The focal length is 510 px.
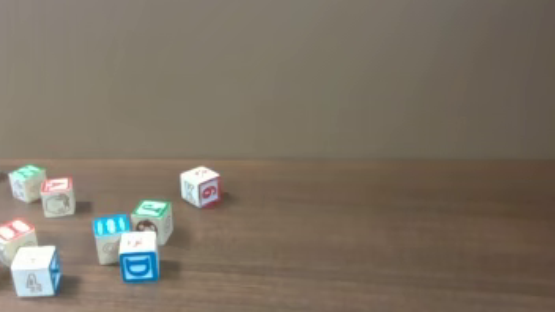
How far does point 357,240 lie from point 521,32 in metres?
0.29

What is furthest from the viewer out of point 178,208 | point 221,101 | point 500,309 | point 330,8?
point 221,101

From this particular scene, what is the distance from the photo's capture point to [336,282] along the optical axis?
0.42 meters

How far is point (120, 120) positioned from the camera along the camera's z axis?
0.61 m

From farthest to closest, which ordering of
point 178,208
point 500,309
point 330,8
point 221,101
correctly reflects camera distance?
point 221,101 → point 330,8 → point 178,208 → point 500,309

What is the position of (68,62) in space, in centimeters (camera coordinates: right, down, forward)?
(-24.9, -11.3, 58.2)

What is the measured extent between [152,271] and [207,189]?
133 mm

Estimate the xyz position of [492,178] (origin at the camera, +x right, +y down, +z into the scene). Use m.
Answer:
(0.227, 0.026, 0.600)

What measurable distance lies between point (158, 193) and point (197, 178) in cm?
6.4

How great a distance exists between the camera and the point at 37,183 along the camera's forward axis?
52.2cm

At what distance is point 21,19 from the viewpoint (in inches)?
22.04

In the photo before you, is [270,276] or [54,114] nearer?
[270,276]

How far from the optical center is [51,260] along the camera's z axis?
38.4 cm

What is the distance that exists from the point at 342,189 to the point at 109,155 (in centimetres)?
29.3

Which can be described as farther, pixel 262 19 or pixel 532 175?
pixel 532 175

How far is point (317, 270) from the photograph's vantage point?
1.420 feet

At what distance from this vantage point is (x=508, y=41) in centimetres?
59.0

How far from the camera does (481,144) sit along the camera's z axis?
0.64 meters

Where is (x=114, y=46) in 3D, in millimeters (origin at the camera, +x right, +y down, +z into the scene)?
(-189, -128, 576)

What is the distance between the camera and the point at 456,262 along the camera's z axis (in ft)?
1.48

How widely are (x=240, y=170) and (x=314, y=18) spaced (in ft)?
0.62

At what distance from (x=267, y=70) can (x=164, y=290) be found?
29.4 cm

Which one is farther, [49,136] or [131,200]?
[49,136]
